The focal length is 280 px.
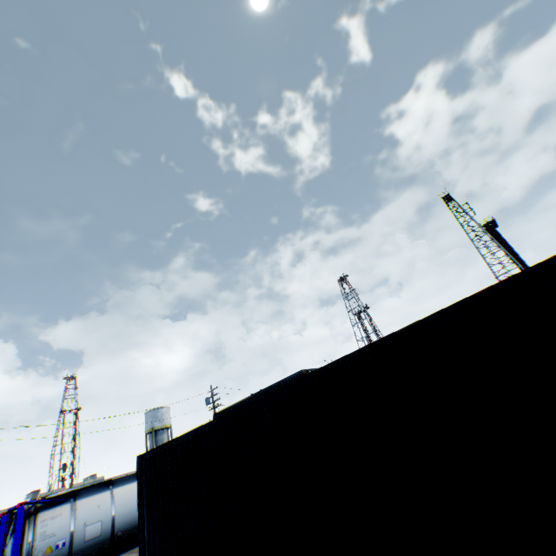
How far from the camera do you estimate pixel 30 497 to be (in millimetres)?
65688

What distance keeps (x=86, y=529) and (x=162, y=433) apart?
40137 millimetres

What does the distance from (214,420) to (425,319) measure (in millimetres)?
4692

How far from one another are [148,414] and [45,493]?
45.7m

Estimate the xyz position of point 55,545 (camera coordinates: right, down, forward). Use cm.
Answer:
(-877, 1052, 1095)

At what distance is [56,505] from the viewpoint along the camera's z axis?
11.7m

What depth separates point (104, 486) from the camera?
13.1 metres

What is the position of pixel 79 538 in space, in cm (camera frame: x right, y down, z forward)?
(-819, 1074, 1148)

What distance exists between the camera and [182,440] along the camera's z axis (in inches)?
258

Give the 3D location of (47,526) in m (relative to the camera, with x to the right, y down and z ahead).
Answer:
(-9.20, 9.90, 11.09)

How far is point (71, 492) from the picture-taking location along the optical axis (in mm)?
12430

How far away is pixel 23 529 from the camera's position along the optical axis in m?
10.7

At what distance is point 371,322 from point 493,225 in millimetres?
33892

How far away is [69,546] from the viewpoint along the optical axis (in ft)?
36.7

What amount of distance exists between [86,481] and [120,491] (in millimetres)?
82651

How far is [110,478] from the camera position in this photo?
1320 centimetres

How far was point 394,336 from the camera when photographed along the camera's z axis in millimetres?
3521

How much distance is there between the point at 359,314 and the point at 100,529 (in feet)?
234
